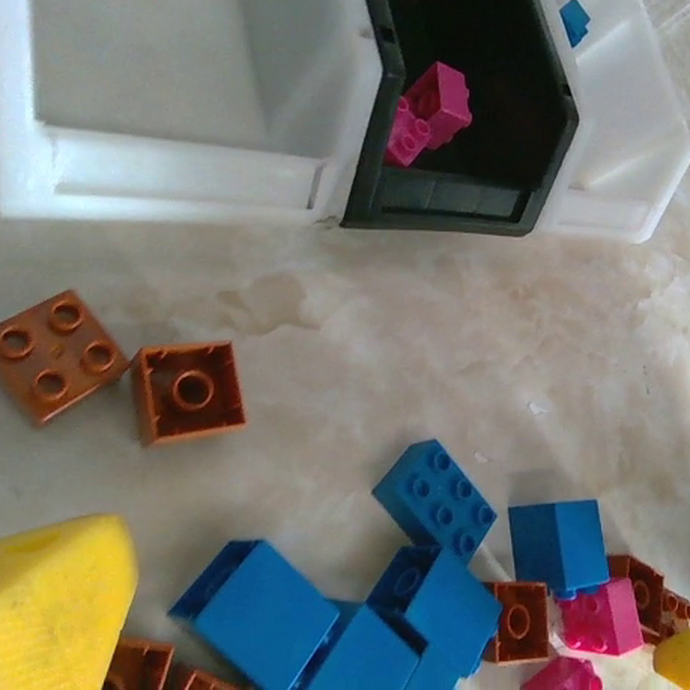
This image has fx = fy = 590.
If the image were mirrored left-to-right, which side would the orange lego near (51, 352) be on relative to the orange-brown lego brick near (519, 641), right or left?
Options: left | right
right
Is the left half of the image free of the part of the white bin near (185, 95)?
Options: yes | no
no
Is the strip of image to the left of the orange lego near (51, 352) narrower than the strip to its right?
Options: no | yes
yes
